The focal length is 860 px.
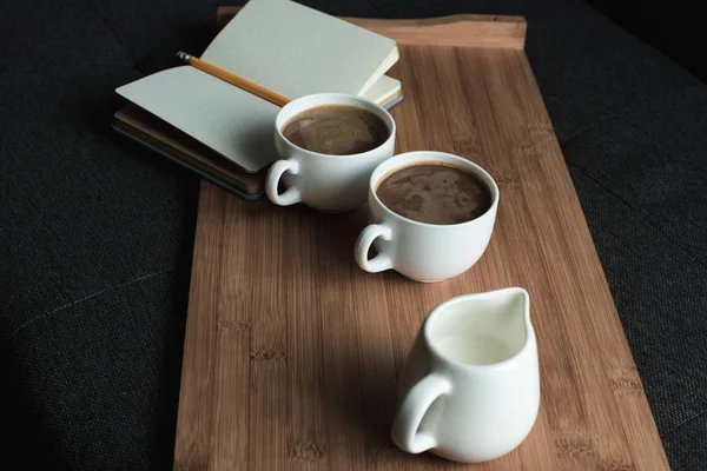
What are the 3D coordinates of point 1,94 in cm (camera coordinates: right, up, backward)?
(-44, 18, -108)

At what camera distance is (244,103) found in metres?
0.97

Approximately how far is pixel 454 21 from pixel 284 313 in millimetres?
556

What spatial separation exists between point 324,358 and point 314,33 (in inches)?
20.0

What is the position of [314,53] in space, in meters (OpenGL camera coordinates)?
(-0.05, 0.22, -1.04)

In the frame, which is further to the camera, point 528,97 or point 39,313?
point 528,97

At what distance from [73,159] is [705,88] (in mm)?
851

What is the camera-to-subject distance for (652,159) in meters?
1.05

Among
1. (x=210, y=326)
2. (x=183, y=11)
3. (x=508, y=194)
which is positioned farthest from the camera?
(x=183, y=11)

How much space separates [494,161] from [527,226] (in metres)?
0.12

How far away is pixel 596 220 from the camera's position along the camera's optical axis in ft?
3.12

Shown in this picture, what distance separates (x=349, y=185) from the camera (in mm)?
810

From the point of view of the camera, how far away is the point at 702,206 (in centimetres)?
98

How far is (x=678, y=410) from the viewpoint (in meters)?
0.74

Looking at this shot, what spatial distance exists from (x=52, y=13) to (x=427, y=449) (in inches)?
37.8

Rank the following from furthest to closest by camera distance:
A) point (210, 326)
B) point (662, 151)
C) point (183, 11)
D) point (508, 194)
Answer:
point (183, 11) > point (662, 151) > point (508, 194) > point (210, 326)

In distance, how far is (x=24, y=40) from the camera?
120cm

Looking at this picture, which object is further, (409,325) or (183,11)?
(183,11)

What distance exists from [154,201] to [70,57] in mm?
373

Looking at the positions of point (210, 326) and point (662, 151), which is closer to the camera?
point (210, 326)

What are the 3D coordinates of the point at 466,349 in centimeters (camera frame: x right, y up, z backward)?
(8, -8, -65)

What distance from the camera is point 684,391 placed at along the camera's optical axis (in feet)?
2.48

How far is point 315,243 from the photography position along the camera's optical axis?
0.82m
